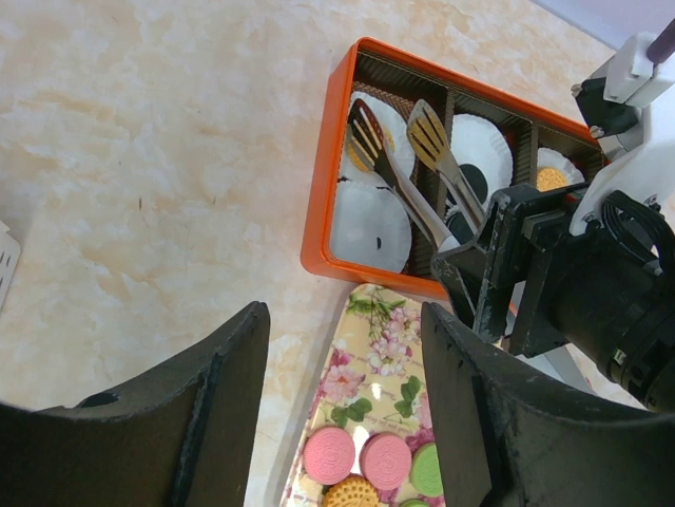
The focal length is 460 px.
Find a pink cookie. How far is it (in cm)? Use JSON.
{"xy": [328, 451], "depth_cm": 36.8}
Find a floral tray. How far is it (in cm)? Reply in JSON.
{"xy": [371, 400], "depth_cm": 39.4}
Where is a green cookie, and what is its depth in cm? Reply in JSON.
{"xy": [424, 467], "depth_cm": 39.7}
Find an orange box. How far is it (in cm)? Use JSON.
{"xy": [378, 69], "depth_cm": 42.2}
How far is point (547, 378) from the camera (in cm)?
8.7
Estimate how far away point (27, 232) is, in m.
0.320
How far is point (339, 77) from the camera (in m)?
0.401
